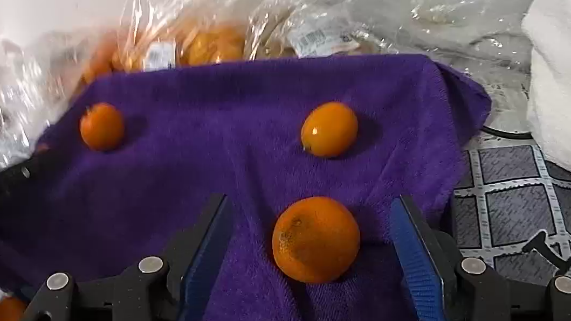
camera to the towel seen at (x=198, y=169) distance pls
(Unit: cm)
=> The camera is 21.9 centimeters from the towel seen at (x=198, y=169).
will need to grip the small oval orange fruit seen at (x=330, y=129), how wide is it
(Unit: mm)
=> Maybe 34 millimeters.
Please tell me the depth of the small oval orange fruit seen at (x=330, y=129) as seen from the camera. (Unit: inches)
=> The depth is 7.7 inches.
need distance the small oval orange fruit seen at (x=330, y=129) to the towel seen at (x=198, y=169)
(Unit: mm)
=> It's about 97 millimeters.
